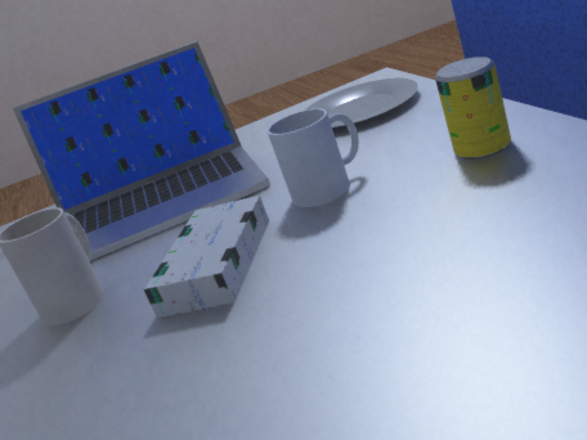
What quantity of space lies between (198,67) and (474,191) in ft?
1.86

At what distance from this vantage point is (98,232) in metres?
1.03

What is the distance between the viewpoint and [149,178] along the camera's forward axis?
3.817 feet

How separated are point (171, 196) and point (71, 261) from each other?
270 mm

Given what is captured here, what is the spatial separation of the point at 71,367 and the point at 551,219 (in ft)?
1.65

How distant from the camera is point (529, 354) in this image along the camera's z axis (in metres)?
0.52

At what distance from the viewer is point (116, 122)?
1152 millimetres

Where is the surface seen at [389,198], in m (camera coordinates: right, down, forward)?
(0.116, -0.026, 0.842)

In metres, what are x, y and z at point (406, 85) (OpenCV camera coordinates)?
(0.192, -0.230, 1.187)

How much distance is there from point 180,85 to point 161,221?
285 millimetres

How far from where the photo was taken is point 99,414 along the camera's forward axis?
0.65 meters

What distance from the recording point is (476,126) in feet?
2.74

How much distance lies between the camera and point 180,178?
3.699 feet

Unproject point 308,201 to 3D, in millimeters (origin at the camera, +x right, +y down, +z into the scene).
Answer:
(19, -24, 894)

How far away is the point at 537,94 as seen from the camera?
1250 mm

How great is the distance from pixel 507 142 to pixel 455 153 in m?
0.07

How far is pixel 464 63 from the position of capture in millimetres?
851
